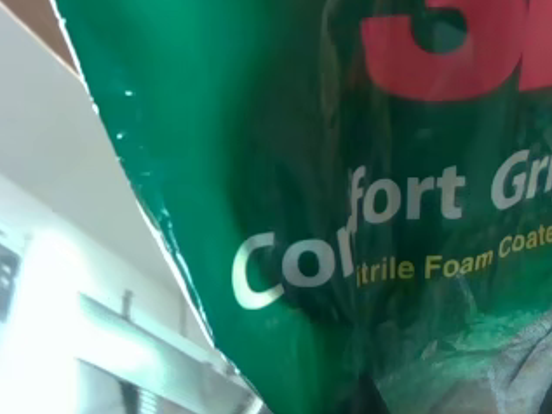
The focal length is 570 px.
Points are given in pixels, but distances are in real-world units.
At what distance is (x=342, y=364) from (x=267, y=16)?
49mm

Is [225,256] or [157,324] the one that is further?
[157,324]

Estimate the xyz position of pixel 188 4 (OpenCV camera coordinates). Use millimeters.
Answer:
(-10, -24, 68)

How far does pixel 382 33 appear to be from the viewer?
7.7cm

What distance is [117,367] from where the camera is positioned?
2579mm

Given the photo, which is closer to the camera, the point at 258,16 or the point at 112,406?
the point at 258,16

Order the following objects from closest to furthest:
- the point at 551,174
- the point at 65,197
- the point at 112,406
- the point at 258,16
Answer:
the point at 258,16
the point at 551,174
the point at 112,406
the point at 65,197

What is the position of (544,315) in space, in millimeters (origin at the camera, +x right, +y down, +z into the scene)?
(51, 21, 103)

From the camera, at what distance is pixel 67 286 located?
2575mm

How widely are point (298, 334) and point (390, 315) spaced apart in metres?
0.02

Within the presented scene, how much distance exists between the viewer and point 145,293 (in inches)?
121.39

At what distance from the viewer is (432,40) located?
79 millimetres

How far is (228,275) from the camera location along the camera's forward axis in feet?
0.24

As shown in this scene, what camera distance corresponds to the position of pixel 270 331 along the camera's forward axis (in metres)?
0.08

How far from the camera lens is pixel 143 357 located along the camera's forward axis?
9.019 ft

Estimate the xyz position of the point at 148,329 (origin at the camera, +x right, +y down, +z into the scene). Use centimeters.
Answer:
(-62.9, 61.5, 292.1)

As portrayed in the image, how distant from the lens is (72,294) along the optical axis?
258.3 centimetres

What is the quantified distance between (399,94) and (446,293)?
35mm

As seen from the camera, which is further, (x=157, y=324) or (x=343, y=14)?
(x=157, y=324)

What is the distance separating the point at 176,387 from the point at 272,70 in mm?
2952

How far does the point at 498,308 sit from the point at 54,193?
9.757 ft

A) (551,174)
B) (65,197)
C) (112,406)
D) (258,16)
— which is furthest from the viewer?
(65,197)
